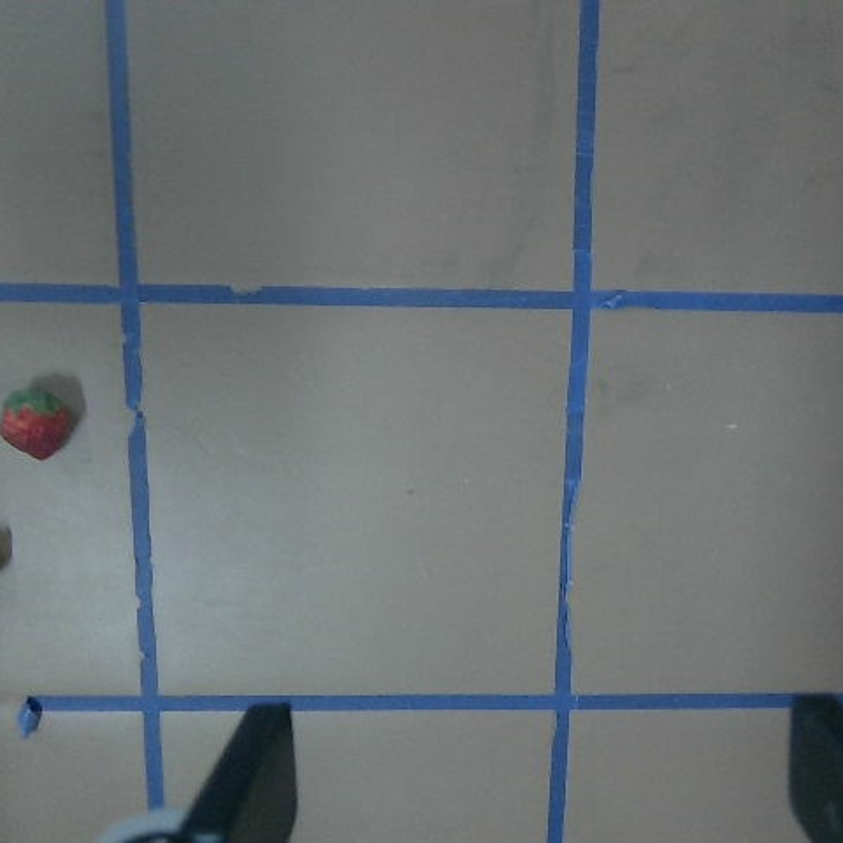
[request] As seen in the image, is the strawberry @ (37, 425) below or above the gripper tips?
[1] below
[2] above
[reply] 2
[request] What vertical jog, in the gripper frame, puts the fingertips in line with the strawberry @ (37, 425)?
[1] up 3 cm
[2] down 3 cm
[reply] 1
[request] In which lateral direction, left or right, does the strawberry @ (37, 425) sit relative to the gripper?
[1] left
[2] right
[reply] 1
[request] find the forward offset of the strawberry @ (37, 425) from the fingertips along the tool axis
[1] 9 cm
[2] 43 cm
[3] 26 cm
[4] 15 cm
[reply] 3
